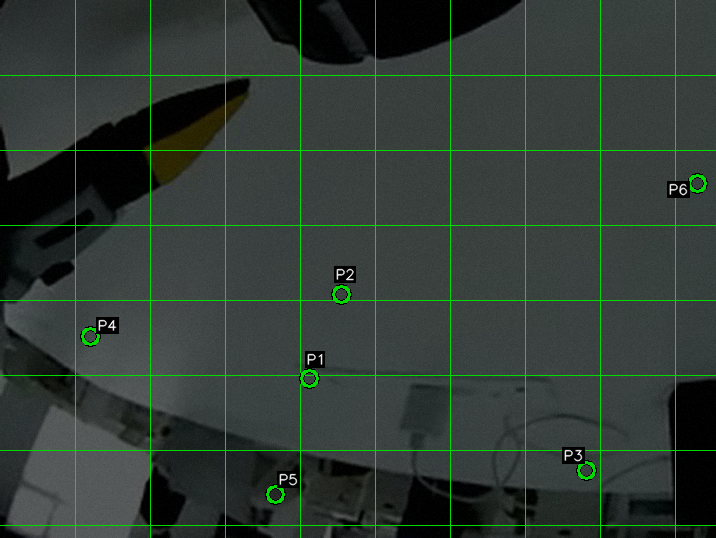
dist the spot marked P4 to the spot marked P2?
76.2 cm.

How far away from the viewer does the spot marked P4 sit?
95.0 cm.

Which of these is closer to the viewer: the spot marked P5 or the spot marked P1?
The spot marked P1.

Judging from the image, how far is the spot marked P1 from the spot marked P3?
45.0 cm.

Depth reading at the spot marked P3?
71.7 cm.

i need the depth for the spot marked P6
20.6 cm.

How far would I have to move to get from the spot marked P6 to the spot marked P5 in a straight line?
272.4 cm.

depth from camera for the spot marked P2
41.0 cm.

